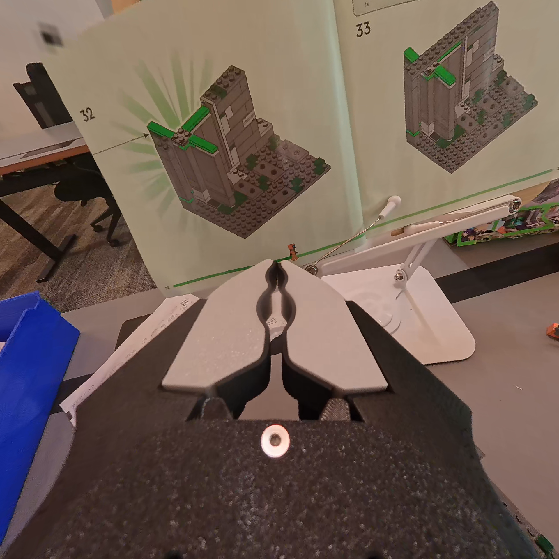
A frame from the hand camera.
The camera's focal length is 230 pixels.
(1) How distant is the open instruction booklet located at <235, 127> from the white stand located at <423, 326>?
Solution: 33 centimetres
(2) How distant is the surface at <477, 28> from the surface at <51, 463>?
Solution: 60 centimetres
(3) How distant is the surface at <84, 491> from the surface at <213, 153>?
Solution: 17 centimetres
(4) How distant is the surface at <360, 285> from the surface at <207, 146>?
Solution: 30 centimetres
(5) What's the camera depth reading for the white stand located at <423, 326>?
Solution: 32 centimetres
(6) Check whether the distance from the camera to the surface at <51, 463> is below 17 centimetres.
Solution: No
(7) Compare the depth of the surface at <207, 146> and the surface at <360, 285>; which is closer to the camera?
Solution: The surface at <207, 146>
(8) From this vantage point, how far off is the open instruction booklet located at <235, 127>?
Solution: 16 centimetres
